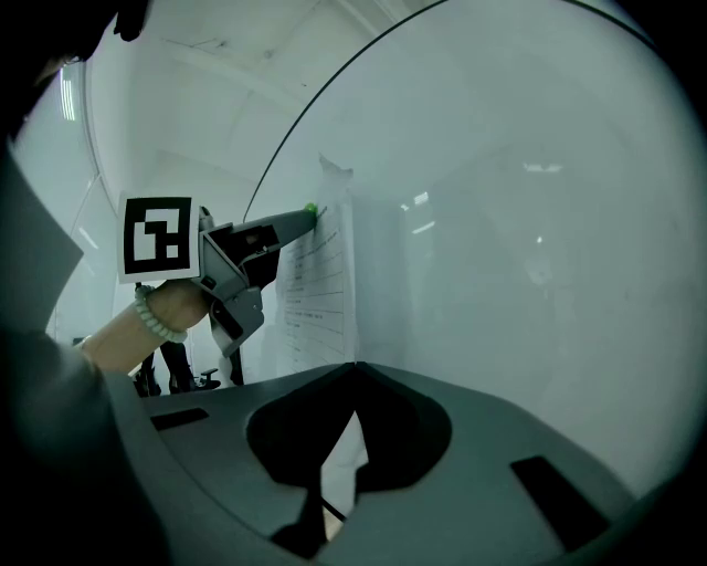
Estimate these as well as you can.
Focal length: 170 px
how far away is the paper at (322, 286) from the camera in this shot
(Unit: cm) ~16.7cm
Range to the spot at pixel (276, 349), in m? ~0.267m
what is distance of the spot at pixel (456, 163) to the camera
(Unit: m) ~0.085m
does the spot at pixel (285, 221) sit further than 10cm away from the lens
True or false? true
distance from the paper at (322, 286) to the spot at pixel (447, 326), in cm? ~12.0cm
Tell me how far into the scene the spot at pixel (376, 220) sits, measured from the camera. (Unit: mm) ~130mm
